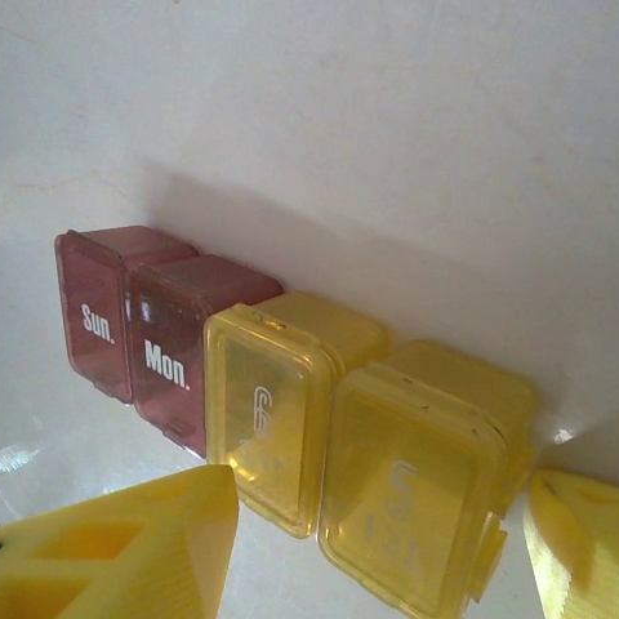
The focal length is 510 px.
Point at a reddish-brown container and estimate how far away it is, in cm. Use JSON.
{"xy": [96, 261], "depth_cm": 11.3}
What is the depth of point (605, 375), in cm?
7.7
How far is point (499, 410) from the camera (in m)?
0.075
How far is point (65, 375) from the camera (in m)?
0.195
